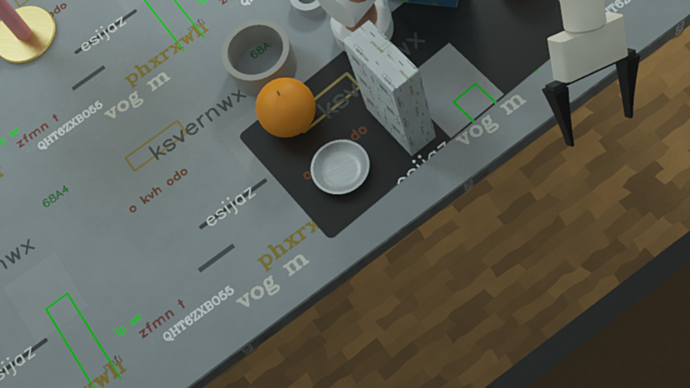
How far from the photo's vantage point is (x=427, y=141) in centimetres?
141.4

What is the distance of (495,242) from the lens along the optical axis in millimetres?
2008

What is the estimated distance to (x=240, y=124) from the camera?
148.3cm

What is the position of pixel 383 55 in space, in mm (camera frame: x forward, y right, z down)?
(1280, 45, -160)

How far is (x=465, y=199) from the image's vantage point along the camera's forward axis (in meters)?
2.051

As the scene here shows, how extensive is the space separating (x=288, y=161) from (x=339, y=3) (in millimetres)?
216

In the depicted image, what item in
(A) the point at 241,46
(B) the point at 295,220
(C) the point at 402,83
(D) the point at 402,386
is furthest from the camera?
(D) the point at 402,386

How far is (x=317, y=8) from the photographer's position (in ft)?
4.963

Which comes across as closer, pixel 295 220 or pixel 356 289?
pixel 295 220

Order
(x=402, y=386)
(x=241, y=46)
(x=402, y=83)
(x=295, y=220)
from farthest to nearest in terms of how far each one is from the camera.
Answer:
(x=402, y=386)
(x=241, y=46)
(x=295, y=220)
(x=402, y=83)

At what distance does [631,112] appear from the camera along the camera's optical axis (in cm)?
127.7

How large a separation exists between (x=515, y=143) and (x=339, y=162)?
22.4 cm

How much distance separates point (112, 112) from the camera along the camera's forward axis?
1.528 meters

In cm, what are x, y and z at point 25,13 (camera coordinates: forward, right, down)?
(161.1, -46.3, -26.2)

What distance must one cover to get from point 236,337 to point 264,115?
0.927ft

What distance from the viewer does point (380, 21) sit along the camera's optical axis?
4.802 ft

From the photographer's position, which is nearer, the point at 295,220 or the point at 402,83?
the point at 402,83

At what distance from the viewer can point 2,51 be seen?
1.592 m

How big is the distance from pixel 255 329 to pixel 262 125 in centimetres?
26.3

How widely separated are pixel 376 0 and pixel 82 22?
43.7 cm

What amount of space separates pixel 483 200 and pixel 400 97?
31.28 inches

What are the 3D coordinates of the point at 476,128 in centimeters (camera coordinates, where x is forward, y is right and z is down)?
(141.7, 16.7, -8.3)

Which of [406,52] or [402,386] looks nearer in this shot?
[406,52]
